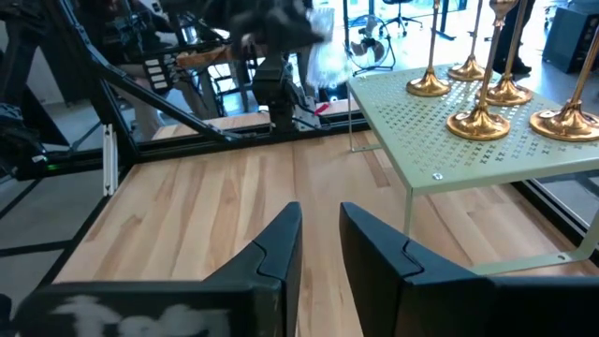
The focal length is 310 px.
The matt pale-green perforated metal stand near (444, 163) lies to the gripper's right.
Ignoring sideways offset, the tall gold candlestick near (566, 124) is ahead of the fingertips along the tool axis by 9 inches.
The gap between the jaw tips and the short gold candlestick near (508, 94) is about 16 inches.
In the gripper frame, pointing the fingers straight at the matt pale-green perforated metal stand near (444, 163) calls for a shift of 6 inches to the right and 2 inches down.
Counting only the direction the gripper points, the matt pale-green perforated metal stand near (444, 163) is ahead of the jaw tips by 8 inches.
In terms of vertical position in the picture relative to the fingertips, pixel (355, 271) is further down.
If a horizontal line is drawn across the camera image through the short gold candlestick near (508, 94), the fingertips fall below it.
